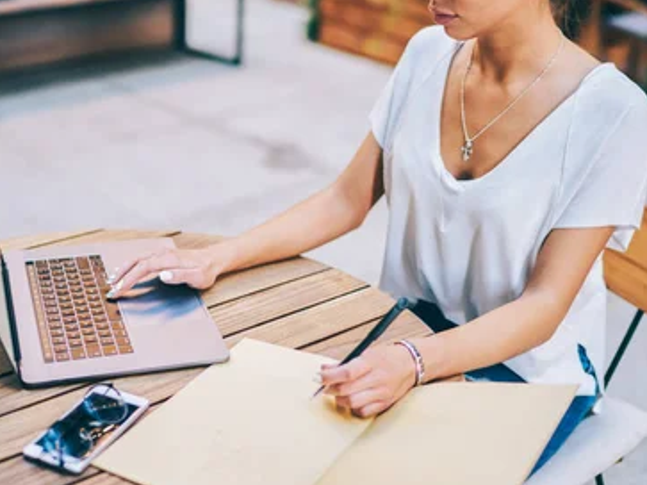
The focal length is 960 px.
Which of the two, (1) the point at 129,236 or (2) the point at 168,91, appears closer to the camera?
(1) the point at 129,236

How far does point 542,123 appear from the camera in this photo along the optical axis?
4.95ft

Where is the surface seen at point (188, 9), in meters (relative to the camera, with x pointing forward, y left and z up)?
(6.26, 0.90, 1.54)

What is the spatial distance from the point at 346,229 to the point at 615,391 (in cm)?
135

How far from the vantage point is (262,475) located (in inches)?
42.0

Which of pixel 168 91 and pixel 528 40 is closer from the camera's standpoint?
pixel 528 40

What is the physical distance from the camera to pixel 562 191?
148cm

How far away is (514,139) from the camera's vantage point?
1569mm

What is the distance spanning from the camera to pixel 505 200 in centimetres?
151

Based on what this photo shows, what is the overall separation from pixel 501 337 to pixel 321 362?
285 millimetres

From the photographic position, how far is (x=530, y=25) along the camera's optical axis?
5.12ft

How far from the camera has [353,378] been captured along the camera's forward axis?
1177 millimetres

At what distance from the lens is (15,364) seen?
1202 mm

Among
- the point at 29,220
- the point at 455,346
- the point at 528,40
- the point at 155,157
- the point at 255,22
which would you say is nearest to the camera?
the point at 455,346

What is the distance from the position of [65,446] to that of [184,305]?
36 centimetres

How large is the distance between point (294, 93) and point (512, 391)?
164 inches

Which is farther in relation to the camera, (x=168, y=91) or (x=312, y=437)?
(x=168, y=91)

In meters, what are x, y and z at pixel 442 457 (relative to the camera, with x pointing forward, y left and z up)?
(1.07, -0.13, -0.24)

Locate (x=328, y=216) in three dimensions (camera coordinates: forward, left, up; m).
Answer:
(1.70, -0.01, 0.05)

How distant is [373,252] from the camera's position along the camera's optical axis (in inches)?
136

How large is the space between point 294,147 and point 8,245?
2920mm

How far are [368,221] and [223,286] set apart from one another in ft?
7.42

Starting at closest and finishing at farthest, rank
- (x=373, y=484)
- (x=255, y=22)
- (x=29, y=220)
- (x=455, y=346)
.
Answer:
(x=373, y=484) < (x=455, y=346) < (x=29, y=220) < (x=255, y=22)
